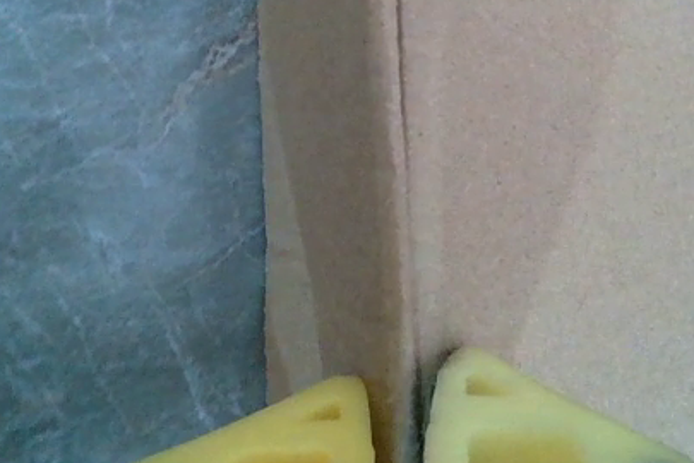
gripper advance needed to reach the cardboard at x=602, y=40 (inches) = 1.4
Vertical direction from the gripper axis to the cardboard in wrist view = up
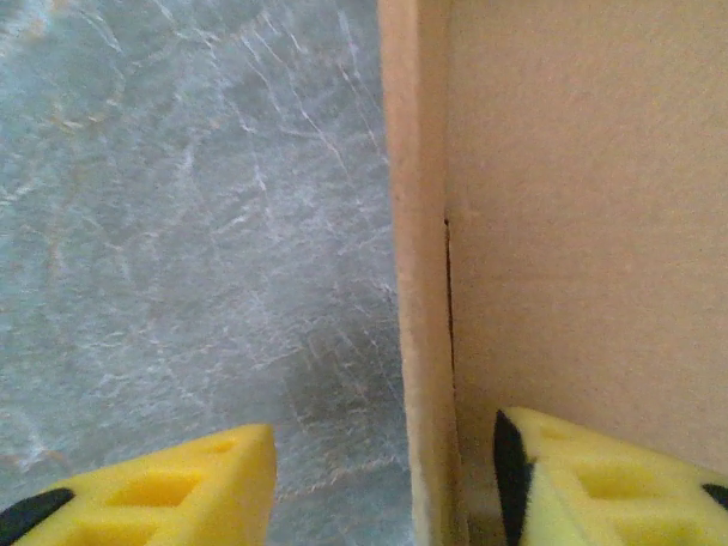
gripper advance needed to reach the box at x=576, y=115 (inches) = 1.3
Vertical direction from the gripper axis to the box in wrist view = up
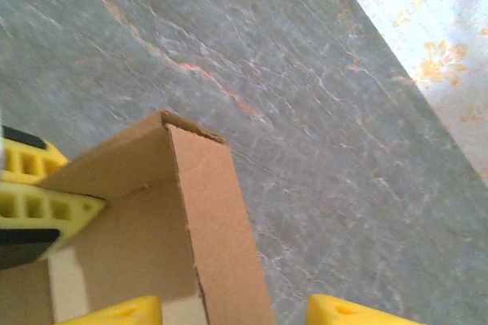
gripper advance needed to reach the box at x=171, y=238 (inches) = 2.2
